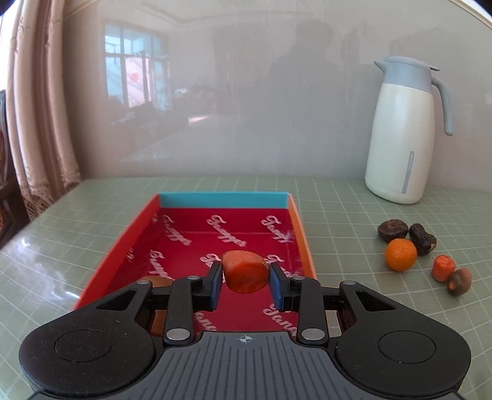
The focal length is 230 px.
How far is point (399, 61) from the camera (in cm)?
25.1
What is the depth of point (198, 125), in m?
0.46
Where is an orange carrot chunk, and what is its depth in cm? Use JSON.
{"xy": [244, 271], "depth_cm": 12.8}
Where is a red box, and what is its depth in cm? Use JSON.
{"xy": [228, 200], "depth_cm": 27.2}
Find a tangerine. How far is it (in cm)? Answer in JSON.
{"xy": [400, 254], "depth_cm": 20.1}
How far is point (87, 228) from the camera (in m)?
0.30
